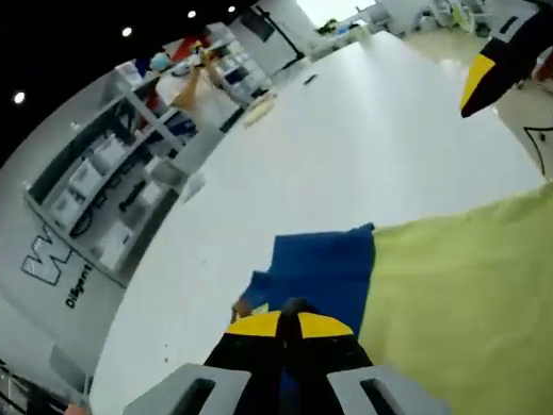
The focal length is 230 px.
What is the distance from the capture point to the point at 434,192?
225 millimetres

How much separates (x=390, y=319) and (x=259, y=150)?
2.106 ft

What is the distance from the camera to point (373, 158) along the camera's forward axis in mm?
340

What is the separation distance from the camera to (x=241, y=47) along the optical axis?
3.88m

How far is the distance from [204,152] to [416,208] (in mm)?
1301

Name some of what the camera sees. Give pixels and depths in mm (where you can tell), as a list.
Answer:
- blue garment [326,267]: 250 mm
- template [473,318]

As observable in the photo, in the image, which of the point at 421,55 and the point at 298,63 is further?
the point at 298,63

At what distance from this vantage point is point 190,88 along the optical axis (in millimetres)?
1326

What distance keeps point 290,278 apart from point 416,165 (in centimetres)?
23.0

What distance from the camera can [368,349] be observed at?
0.533ft

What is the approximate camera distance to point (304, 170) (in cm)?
45.0

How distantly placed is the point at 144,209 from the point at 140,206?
61mm

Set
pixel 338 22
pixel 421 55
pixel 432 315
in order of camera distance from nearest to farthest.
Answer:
pixel 432 315, pixel 421 55, pixel 338 22

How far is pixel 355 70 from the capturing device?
72.7 centimetres

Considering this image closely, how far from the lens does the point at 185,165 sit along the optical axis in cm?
121.3

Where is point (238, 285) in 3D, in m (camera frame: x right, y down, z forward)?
(-0.062, 0.125, 0.344)

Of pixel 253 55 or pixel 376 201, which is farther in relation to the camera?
pixel 253 55

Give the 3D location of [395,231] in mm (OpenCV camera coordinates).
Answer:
(130, 26, 222)
